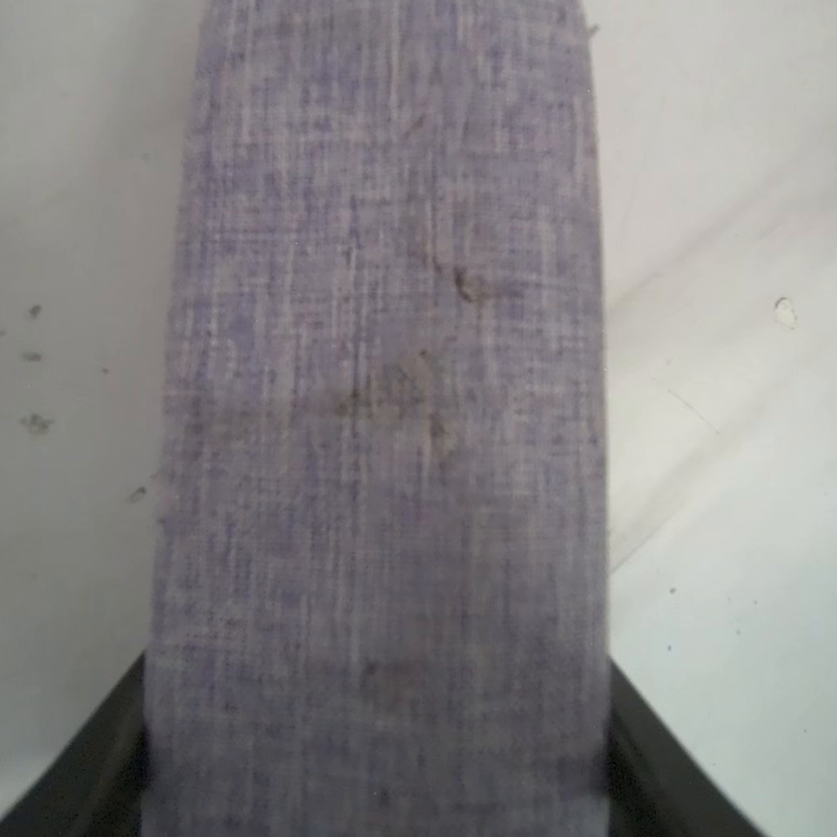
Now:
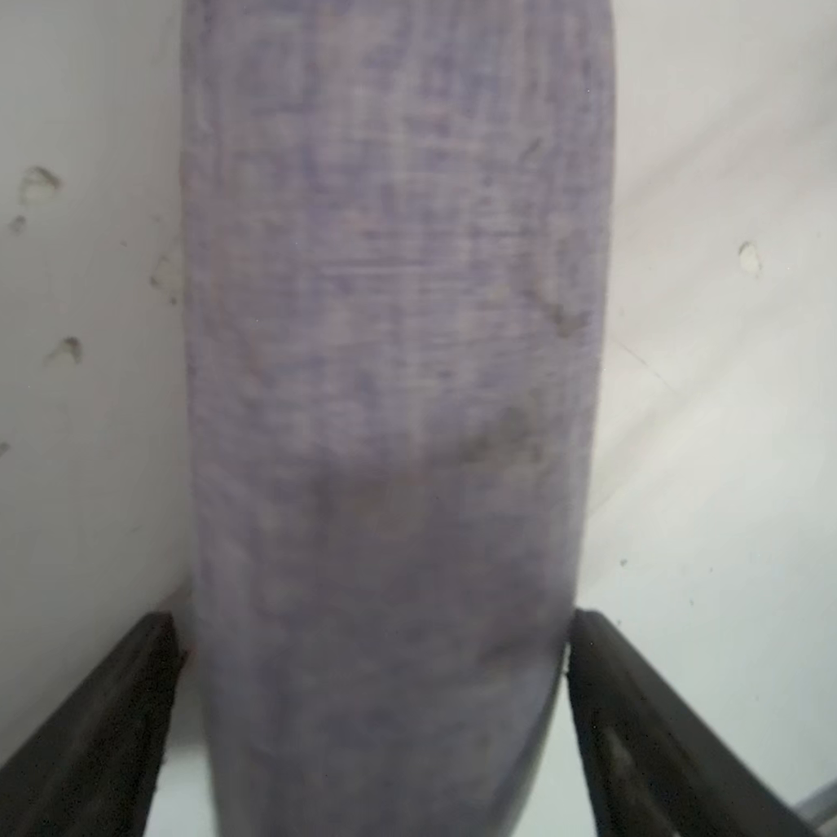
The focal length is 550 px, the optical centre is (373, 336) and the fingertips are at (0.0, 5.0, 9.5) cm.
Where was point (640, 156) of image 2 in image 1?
[683, 223]
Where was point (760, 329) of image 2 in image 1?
[798, 376]
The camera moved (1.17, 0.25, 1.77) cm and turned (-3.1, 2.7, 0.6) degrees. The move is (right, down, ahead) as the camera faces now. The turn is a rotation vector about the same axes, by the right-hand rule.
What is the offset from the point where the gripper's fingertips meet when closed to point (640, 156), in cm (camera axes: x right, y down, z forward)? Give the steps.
Same point in image 1: (683, 223)
Lens distortion: small, but non-square pixels can throw off triangulation
Depth ~ 11.9 cm
Right of the camera ~ 5.8 cm
Down from the camera ~ -3.6 cm
Offset = (right, down, depth) - fingertips = (5.8, -3.6, 11.9) - (0.0, 5.0, 9.5) = (5.8, -8.6, 2.4) cm
Between the fingers? no
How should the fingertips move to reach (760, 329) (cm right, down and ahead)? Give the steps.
Same point in image 1: (798, 376)
Lens distortion: small, but non-square pixels can throw off triangulation
Depth ~ 14.3 cm
Right of the camera = (x - centre x) * depth / focal length = (760 - 373) * 14.3 / 550 = 10.1 cm
Down from the camera = (y - centre y) * depth / focal length = (329 - 336) * 14.3 / 550 = -0.2 cm
Offset = (right, down, depth) - fingertips = (10.1, -0.2, 14.3) - (0.0, 5.0, 9.5) = (10.1, -5.2, 4.8) cm
Between the fingers? no
